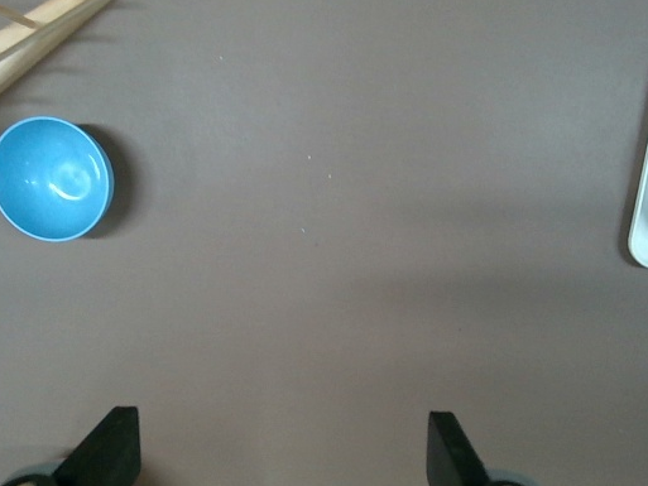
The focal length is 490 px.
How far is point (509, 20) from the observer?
53.9cm

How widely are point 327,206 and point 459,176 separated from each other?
155 millimetres

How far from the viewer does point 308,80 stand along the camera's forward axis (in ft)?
1.815

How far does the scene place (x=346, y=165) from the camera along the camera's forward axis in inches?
22.36

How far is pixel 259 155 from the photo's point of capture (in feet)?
1.862

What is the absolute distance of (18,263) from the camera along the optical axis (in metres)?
0.594

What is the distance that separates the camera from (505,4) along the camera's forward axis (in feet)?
1.760

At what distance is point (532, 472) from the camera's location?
626 millimetres

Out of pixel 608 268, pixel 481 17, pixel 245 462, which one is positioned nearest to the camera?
pixel 481 17

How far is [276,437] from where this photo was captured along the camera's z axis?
0.625 metres

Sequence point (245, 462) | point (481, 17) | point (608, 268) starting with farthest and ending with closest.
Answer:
point (245, 462)
point (608, 268)
point (481, 17)

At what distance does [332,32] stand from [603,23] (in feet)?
0.965

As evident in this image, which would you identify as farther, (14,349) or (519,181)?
(14,349)

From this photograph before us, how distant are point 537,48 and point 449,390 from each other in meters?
0.412

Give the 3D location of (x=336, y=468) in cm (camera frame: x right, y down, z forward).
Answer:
(1.6, 29.5, 63.1)

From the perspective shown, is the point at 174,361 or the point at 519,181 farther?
the point at 174,361

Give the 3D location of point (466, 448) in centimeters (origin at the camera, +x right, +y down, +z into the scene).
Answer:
(3.7, 5.4, 12.7)

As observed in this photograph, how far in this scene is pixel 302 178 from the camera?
57.1cm

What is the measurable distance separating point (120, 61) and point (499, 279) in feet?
1.666

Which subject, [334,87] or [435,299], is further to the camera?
[435,299]

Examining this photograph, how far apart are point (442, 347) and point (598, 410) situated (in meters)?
0.214

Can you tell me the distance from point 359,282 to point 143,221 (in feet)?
0.882

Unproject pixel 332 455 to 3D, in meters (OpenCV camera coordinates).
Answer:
(0.011, 0.275, 0.628)
